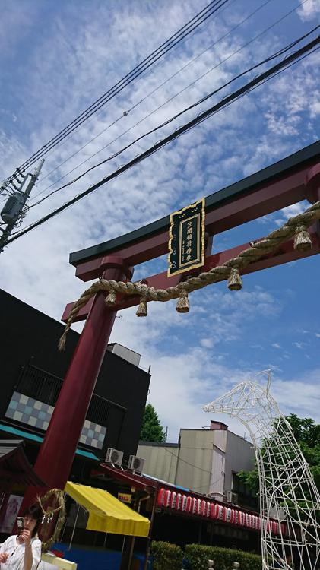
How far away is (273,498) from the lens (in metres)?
8.37

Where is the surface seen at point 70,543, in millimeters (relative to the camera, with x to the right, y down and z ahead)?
(-2462, 7104, 10359)

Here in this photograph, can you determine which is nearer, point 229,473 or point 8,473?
point 8,473

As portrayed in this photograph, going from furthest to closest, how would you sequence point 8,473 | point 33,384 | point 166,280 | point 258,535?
point 258,535 → point 33,384 → point 166,280 → point 8,473

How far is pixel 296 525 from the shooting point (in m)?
18.0

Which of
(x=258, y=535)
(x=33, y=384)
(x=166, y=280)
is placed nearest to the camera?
(x=166, y=280)

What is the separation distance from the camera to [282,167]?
19.0 ft

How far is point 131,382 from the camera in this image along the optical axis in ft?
46.6

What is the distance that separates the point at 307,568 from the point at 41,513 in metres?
19.7

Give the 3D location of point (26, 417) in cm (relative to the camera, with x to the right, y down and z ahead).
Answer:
(-357, 356, 1012)

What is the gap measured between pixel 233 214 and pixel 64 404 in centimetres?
420

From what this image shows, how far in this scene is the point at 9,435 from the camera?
30.7 feet

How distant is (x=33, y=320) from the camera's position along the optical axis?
11.1 meters

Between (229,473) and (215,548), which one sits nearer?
(215,548)

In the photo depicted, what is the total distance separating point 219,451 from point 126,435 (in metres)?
9.87

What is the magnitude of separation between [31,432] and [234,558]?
313 inches

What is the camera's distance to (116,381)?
1351cm

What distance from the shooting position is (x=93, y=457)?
438 inches

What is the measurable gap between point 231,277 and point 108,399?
30.0 ft

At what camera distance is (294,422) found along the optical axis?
2073cm

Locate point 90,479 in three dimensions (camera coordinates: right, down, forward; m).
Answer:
(-2.24, 6.23, 12.06)

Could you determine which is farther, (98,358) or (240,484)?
(240,484)

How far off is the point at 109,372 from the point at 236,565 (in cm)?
671
